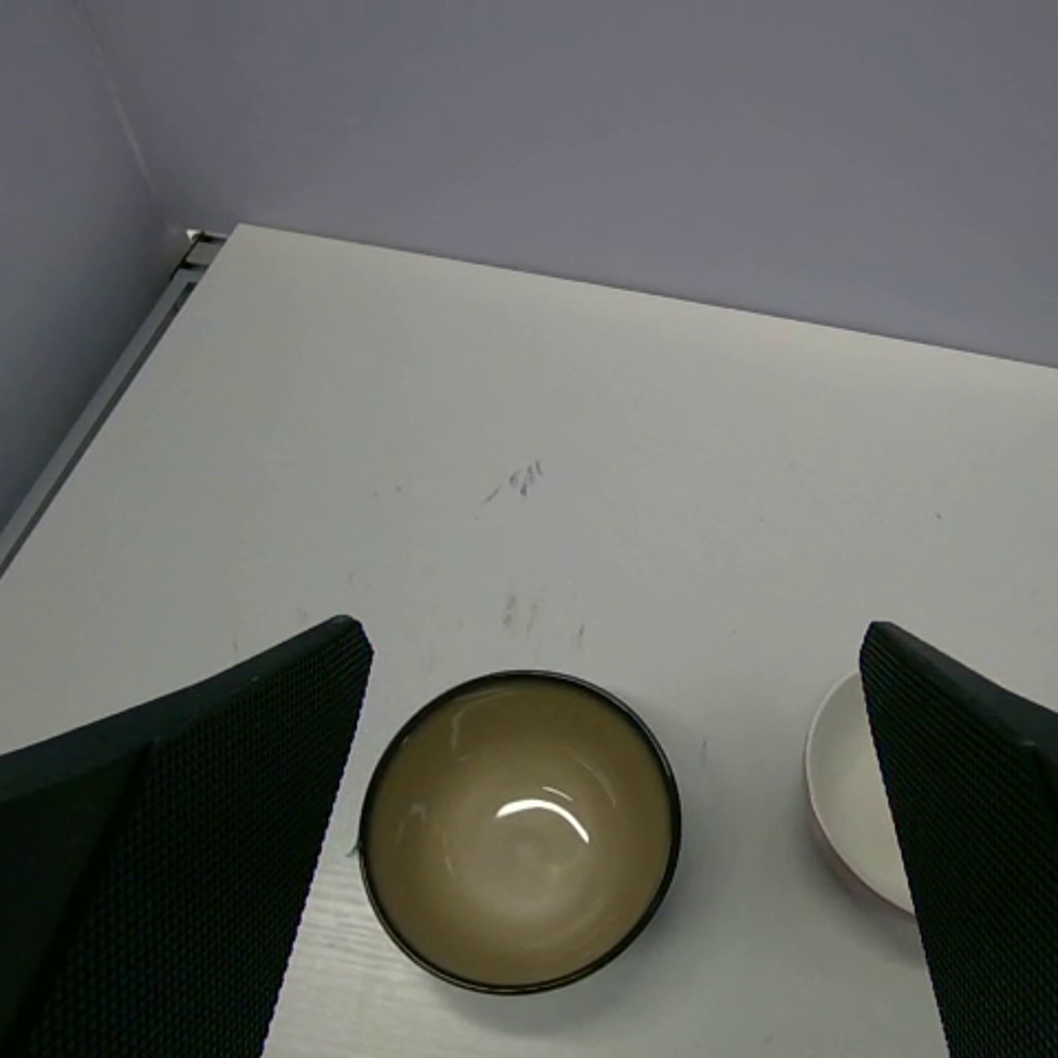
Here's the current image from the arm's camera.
- Does the round tan dark-rimmed bowl fit in 7 cm of space side to side?
- No
- How far is the round tan dark-rimmed bowl from where the picture was taken? No need to be exact.
- The photo places the round tan dark-rimmed bowl at a depth of 38 cm.
